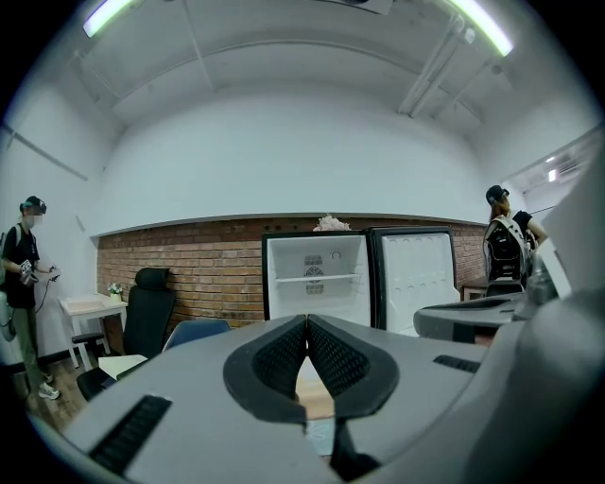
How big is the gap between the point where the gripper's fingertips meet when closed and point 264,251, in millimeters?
459

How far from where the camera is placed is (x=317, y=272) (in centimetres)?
74.8

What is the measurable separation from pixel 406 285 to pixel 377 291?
12.7cm

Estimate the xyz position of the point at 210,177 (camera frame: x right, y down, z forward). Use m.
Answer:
(-0.658, -0.466, 0.846)

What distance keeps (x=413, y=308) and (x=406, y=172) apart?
107.9 centimetres

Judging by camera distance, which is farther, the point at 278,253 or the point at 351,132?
the point at 351,132

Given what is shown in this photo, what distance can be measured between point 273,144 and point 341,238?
2.804ft

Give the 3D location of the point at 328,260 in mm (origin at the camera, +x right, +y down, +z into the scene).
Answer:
(132, 93, 761)

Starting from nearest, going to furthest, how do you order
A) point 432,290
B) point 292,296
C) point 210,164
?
point 432,290 < point 292,296 < point 210,164

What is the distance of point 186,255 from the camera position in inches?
36.53

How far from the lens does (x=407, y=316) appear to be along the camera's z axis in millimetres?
459

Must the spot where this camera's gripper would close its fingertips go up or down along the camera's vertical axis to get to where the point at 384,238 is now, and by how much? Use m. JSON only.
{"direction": "up", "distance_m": 0.071}

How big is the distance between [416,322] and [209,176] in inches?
47.91

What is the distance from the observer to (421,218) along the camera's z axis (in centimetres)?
100.1

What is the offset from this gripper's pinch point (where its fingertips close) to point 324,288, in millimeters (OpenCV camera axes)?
(103, 191, 630)

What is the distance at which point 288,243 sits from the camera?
1.966 feet

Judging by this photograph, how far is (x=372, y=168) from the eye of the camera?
940 mm

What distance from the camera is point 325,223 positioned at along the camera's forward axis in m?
0.702

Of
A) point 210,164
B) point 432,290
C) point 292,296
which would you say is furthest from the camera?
point 210,164

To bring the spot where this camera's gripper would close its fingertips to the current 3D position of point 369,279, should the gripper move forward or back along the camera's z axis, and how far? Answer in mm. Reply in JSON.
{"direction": "forward", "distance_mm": 428}

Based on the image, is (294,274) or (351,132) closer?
(294,274)

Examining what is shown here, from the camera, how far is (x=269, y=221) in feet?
3.298

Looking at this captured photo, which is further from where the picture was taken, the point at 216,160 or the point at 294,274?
the point at 216,160

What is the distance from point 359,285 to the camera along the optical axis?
1.962 ft

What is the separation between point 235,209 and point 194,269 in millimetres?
582

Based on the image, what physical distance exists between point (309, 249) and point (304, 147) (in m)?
0.731

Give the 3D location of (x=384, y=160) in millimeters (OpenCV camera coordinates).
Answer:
(640, -665, 958)
